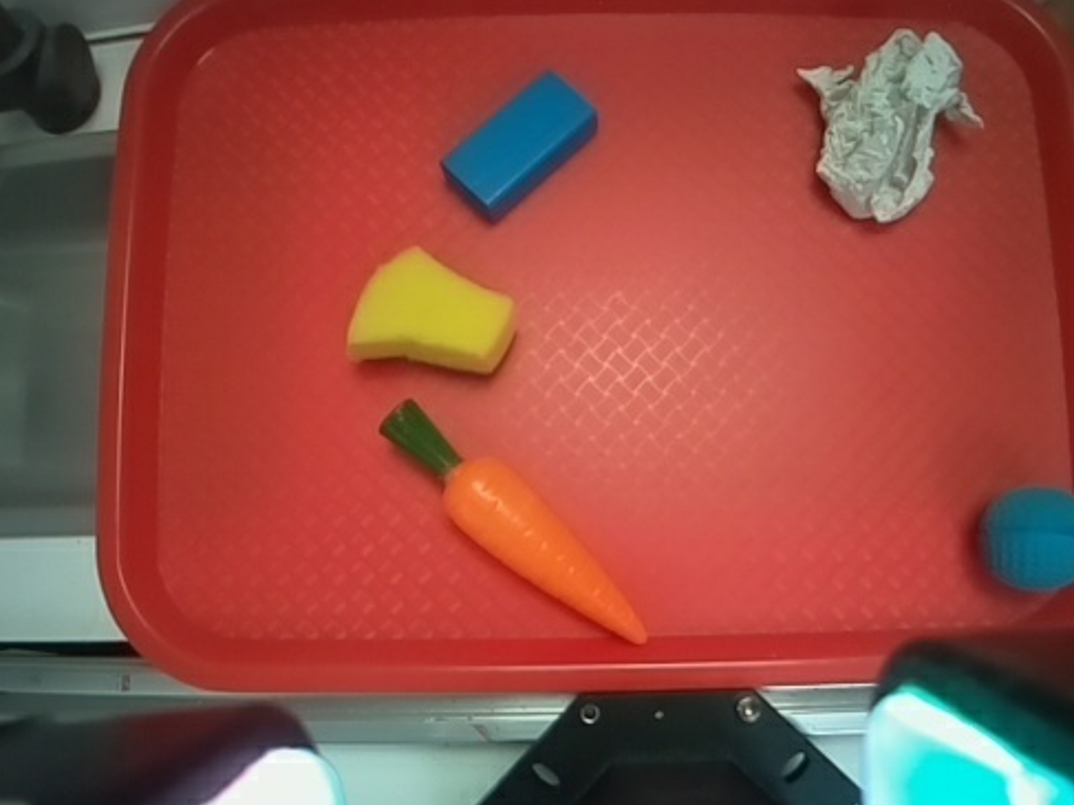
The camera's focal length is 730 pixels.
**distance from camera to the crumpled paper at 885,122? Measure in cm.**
about 28.1 centimeters

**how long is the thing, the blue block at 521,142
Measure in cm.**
about 6.5 centimeters

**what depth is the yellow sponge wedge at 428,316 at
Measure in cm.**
about 26.6 centimeters

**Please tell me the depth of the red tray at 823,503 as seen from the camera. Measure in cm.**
about 29.3 centimeters

